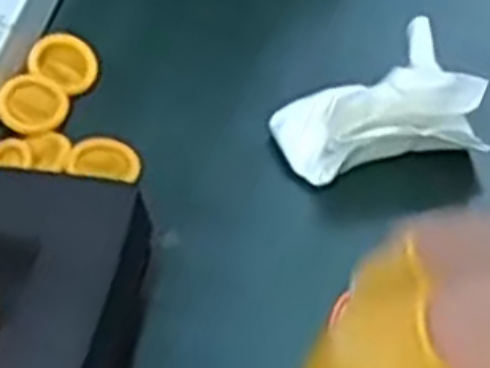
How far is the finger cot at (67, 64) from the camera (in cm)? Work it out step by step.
Edge pixels: (33, 44), (97, 81)
Physical size ≈ 2.3 cm
Apparent size = √((97 - 33)² + (81 - 44)²) = 74 px
Focal length ≈ 1040 px
Depth = focal length · physical size / apparent size = 1040 · 2.3 / 74 = 32.3 cm
